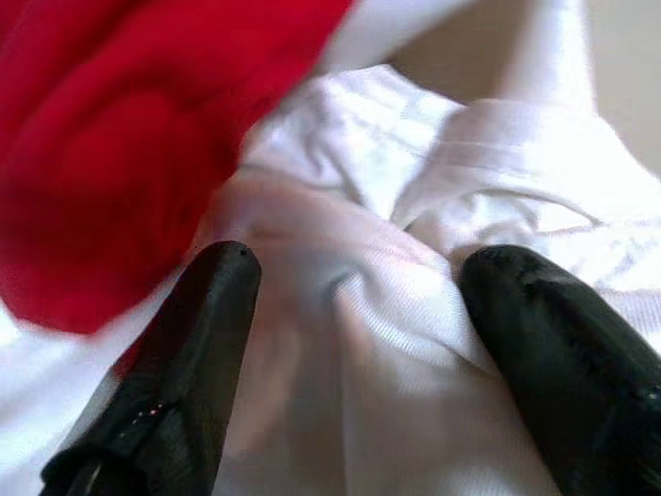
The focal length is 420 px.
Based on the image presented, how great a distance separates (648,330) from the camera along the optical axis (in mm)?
86

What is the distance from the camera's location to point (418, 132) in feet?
0.42

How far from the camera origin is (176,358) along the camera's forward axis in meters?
0.06

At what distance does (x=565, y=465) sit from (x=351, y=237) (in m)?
0.06

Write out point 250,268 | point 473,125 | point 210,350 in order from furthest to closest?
1. point 473,125
2. point 250,268
3. point 210,350

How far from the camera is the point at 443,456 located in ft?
0.24

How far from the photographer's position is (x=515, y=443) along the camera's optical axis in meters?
0.07

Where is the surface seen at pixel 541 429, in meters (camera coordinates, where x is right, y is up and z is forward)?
(0.036, -0.031, 0.073)

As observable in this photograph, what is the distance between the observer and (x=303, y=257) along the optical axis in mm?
105

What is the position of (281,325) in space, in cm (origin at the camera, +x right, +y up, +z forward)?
(-1.1, -1.8, 9.9)

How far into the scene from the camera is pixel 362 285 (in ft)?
0.31

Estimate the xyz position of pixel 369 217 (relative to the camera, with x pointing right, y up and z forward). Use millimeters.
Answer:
(10, 8, 110)

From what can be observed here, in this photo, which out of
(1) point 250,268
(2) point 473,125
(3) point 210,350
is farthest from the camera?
(2) point 473,125

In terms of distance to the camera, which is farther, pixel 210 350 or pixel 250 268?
pixel 250 268

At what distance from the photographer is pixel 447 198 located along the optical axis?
109 mm

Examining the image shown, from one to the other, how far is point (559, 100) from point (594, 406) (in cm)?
8.6

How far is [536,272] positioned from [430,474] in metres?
0.04

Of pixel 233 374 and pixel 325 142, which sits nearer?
pixel 233 374

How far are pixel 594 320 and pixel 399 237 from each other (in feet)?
0.15

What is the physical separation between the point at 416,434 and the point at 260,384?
0.121 ft

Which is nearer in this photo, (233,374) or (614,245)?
(233,374)

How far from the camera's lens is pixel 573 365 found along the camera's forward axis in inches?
2.63
